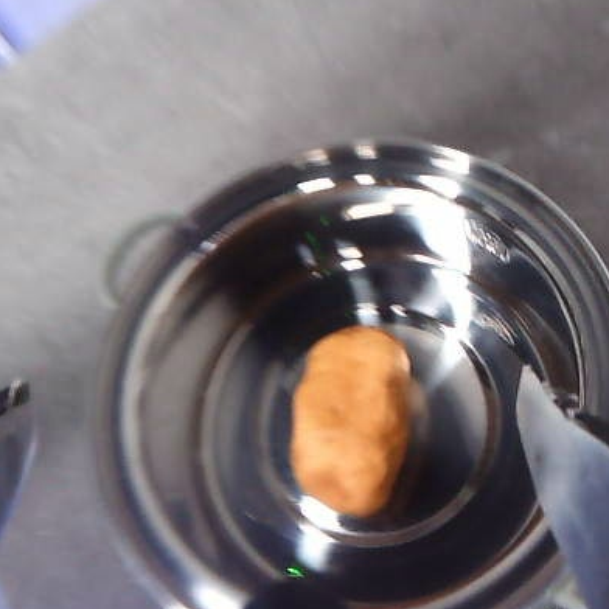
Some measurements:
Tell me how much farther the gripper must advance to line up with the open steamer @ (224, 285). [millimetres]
242 millimetres more.
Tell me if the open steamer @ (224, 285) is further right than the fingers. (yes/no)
no
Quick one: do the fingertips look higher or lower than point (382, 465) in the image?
The fingertips are higher in the image.
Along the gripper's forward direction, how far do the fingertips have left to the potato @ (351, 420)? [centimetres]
About 16.2 centimetres, forward only.
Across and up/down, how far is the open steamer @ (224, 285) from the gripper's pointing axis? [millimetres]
Shift 32 millimetres to the left and 77 millimetres down.
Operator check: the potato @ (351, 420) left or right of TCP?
The answer is right.
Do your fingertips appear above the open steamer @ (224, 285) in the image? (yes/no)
No.
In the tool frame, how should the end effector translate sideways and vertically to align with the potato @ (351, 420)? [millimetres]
To center the potato @ (351, 420) on the tool axis, the gripper moves 33 millimetres to the right and 112 millimetres down.
